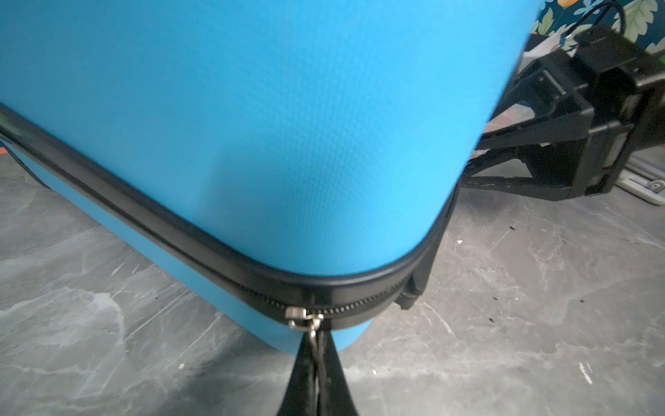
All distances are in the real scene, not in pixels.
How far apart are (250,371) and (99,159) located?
138 mm

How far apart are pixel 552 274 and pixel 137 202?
1.027 ft

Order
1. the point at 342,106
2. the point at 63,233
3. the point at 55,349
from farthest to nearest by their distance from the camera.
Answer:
the point at 63,233
the point at 55,349
the point at 342,106

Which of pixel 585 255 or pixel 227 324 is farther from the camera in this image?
pixel 585 255

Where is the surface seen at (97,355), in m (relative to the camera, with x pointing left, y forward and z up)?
(0.151, 0.155, -0.092)

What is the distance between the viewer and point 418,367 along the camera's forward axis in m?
0.158

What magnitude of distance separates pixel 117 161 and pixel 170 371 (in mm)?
135

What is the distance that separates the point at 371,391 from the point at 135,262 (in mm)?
213

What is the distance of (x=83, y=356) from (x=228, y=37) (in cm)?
21.6

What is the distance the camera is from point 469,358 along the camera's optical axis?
16.2cm

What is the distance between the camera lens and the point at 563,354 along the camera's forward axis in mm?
167

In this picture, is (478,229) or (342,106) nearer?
(342,106)

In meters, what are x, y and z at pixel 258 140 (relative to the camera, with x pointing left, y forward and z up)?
(0.015, 0.055, 0.015)

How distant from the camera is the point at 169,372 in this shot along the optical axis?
0.150 metres

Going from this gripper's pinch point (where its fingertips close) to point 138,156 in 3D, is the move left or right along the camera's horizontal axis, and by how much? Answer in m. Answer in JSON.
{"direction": "left", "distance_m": 0.061}

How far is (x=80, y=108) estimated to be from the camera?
0.260 feet

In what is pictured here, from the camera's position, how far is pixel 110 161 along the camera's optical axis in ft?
0.286

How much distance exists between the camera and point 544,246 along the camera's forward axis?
0.768 feet

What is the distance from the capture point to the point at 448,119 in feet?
0.172

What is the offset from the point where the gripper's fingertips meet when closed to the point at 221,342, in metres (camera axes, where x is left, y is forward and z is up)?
(0.070, 0.069, -0.037)

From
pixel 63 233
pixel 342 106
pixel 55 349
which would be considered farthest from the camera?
pixel 63 233

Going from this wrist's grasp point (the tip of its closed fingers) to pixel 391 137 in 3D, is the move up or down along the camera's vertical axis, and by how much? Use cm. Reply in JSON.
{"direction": "up", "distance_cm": 6.5}

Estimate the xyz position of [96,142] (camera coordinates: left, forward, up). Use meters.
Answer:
(0.083, 0.085, 0.023)

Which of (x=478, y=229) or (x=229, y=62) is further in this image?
(x=478, y=229)

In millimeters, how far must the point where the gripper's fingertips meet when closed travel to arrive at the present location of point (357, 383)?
81

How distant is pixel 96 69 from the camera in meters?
0.067

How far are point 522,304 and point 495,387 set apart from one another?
0.242 feet
